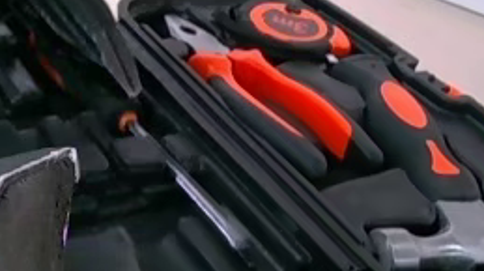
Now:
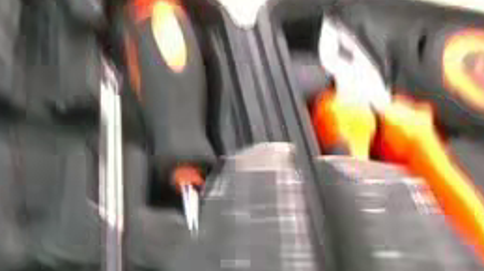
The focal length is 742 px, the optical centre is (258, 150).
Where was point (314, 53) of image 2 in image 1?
[166, 33]
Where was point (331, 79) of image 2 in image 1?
[188, 45]
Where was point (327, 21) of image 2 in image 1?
[167, 14]
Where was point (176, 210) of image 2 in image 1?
[131, 137]
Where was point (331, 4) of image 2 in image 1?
out of view
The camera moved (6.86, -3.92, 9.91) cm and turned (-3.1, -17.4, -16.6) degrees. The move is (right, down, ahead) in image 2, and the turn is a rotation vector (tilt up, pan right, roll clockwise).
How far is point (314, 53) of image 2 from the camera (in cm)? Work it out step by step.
Match in image 1: (166, 33)
Lens distortion: small
Without the rotation = (166, 33) rotated by (3.1, 17.4, 16.6) degrees = (435, 1)
Shift in x = 435 - 314 = 121 px
Pixels from centre = 435 - 258 = 177 px
Depth = (focal length * move right - pixels from centre * move ahead) / shift = (742 * 6.86 - 177 * 9.91) / 121 = (5090.12 - 1754.07) / 121 = 3336.05 / 121 = 27.6 cm
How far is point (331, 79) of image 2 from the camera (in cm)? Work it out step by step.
Match in image 1: (188, 45)
Lens distortion: small
Without the rotation = (188, 45) rotated by (3.1, 17.4, 16.6) degrees = (454, 18)
Shift in x = 454 - 331 = 123 px
Pixels from centre = 454 - 258 = 196 px
Depth = (focal length * move right - pixels from centre * move ahead) / shift = (742 * 6.86 - 196 * 9.91) / 123 = (5090.12 - 1942.36) / 123 = 3147.76 / 123 = 25.6 cm
